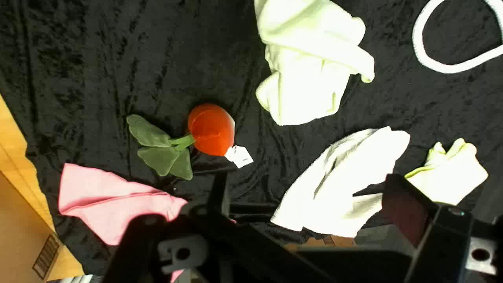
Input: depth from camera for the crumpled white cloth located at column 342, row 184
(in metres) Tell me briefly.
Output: About 0.583m.
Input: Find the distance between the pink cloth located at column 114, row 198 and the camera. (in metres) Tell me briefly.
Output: Roughly 0.543m from the viewpoint.
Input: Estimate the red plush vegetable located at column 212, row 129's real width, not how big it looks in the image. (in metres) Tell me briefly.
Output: About 0.073m across.
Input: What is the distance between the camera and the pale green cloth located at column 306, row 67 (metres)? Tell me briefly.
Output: It's 0.425m away.
